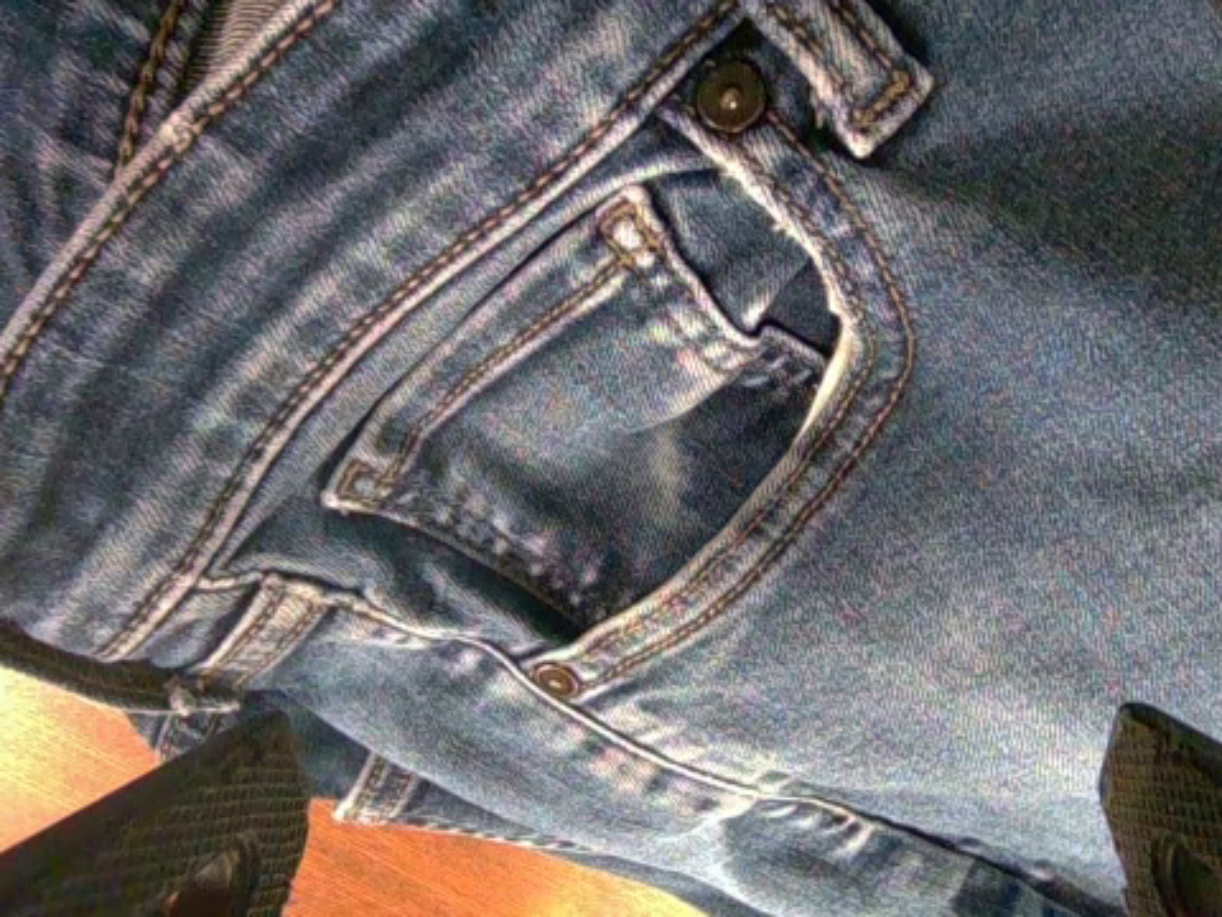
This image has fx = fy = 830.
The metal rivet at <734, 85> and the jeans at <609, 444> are 0.08 meters apart.
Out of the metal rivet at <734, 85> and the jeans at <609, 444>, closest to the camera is the metal rivet.
